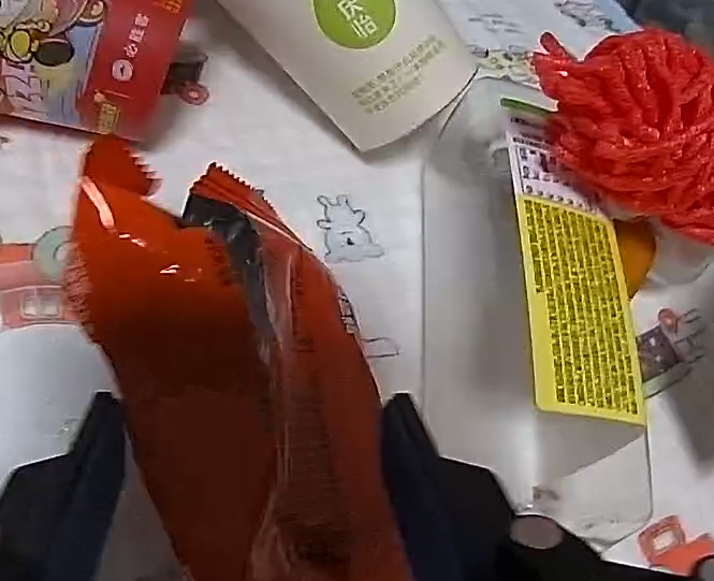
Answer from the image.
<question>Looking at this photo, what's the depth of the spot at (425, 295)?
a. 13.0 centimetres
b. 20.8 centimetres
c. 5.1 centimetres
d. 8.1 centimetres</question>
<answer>b</answer>
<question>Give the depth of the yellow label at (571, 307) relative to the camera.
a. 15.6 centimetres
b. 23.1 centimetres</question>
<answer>a</answer>
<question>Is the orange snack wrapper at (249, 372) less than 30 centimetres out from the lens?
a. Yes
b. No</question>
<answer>a</answer>
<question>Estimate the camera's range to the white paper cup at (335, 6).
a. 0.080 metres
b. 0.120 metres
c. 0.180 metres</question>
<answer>c</answer>
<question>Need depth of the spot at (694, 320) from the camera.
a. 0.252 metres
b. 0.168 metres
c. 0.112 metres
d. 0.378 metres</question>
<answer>a</answer>
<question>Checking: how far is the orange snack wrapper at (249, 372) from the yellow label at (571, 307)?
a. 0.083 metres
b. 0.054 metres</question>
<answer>a</answer>
